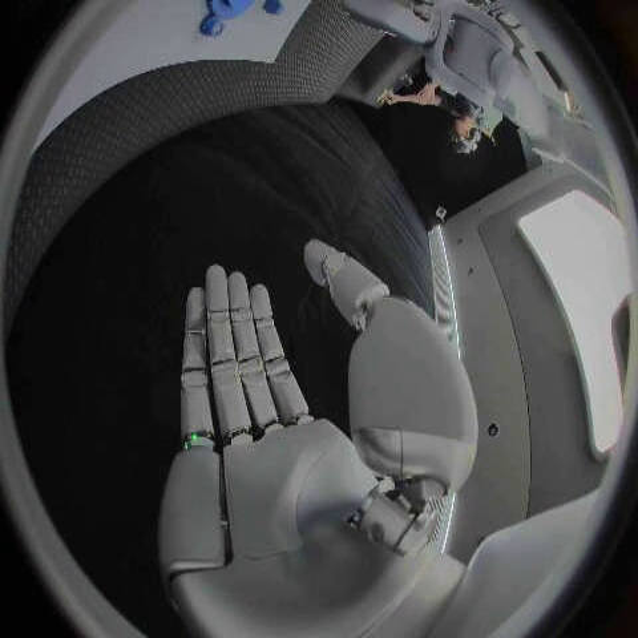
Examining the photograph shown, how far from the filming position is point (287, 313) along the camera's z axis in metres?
0.66

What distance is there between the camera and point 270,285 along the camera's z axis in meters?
0.63

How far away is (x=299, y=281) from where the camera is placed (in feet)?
2.18
